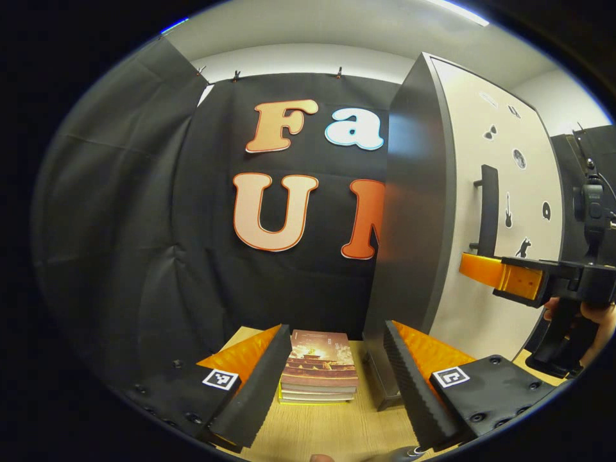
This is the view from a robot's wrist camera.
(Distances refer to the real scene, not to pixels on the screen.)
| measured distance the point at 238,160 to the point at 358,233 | 22.0 inches |
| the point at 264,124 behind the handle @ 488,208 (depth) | 21.8 inches |
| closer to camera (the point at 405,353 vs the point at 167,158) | The point at 405,353 |
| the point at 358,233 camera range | 26.1 inches |
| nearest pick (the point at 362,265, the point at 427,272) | The point at 427,272 |
